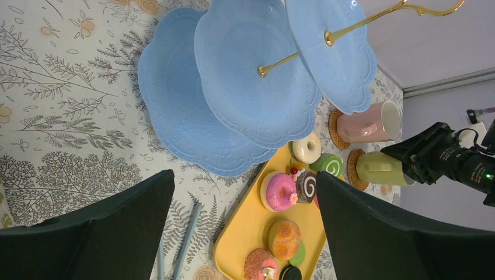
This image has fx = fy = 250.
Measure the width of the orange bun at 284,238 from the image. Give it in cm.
I'd say 5.5 cm.
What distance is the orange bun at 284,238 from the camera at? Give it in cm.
It's 40.8 cm away.
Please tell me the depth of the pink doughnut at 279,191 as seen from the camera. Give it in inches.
Looks like 16.4 in.
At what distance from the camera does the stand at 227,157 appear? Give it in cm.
That's 38.9 cm.
